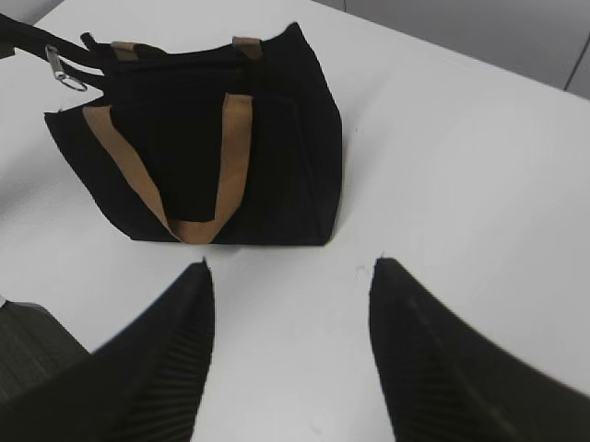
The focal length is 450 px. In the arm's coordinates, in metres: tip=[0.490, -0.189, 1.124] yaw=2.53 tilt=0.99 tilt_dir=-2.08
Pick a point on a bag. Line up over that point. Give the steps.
Bag: at (268, 138)
Spot straight below the gripper: (345, 427)
Error right in the picture: about -0.044 m
Error up in the picture: about 0.218 m
Picture right, in the arm's axes = (cos(yaw), sin(yaw)) = (cos(2.53), sin(2.53)) = (-0.819, 0.574)
Picture up, in the arm's axes = (-sin(yaw), cos(yaw)) = (-0.574, -0.819)
Move = error right * picture right + error up * picture up = -0.044 * (-0.819, 0.574) + 0.218 * (-0.574, -0.819) = (-0.089, -0.204) m
Goal = tip + move = (0.490, -0.189) + (-0.089, -0.204) = (0.401, -0.393) m
Distance to move = sqrt((-0.089)^2 + (-0.204)^2) = 0.223 m
Lined up before moving (within 0.02 m)? 0.223 >= 0.02, so no
